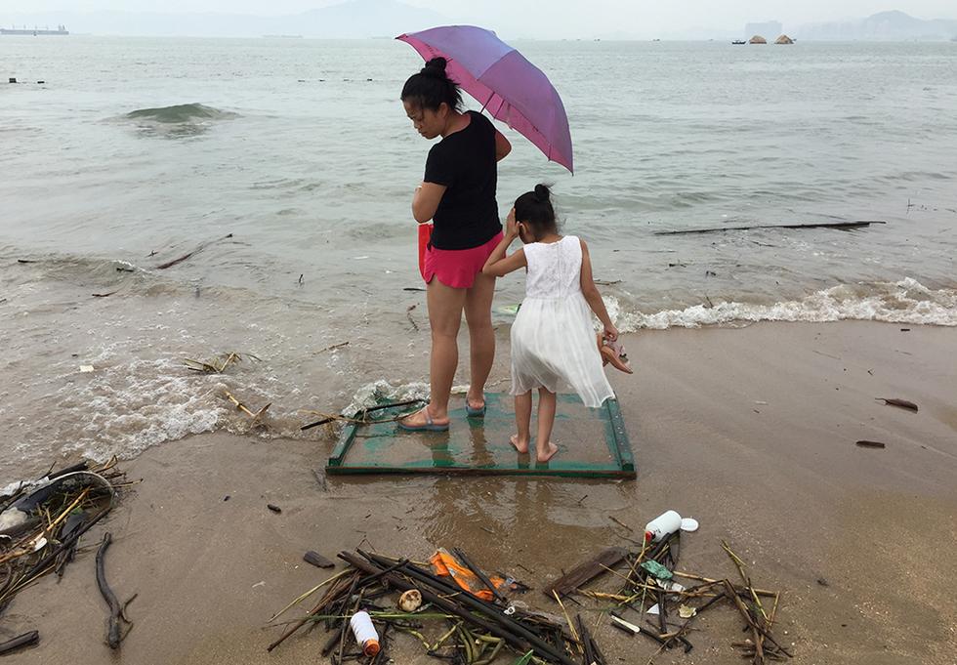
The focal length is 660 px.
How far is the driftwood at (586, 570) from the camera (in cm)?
290.2
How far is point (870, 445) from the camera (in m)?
3.932
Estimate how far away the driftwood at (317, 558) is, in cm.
301.4
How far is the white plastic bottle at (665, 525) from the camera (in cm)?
310.7
